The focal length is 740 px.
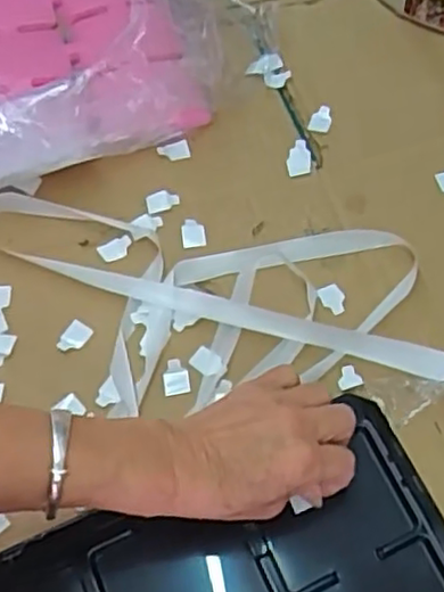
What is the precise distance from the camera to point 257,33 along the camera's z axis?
0.722m

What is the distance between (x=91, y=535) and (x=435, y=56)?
1.713 ft

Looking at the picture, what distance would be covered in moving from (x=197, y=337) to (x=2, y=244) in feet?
0.585

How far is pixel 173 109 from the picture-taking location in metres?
0.616

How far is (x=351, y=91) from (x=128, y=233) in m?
0.251

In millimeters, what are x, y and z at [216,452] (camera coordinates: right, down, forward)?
(-2, 89, 427)

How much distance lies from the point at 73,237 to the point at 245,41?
268mm

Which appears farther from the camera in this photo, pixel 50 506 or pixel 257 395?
pixel 257 395

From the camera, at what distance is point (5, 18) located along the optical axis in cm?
72.6

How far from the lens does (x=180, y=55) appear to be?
65.5 cm

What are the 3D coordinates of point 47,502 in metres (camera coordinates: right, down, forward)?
(-0.091, 0.108, 0.399)

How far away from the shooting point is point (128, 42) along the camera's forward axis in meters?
0.580

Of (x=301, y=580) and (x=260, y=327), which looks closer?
(x=301, y=580)

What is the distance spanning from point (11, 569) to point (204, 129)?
1.239 feet

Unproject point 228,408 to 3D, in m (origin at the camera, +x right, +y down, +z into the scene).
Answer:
(0.004, 0.068, 0.455)

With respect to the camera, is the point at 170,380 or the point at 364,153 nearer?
the point at 170,380

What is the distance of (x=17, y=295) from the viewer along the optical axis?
1.939ft

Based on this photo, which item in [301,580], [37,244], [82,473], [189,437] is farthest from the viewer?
[37,244]

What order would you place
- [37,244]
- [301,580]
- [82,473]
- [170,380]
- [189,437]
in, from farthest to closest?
[37,244]
[170,380]
[301,580]
[189,437]
[82,473]

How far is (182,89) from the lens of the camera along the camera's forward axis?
0.614 m

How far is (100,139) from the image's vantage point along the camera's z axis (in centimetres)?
61.6

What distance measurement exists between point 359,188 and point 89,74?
9.33 inches

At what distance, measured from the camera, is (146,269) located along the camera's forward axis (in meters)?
0.600
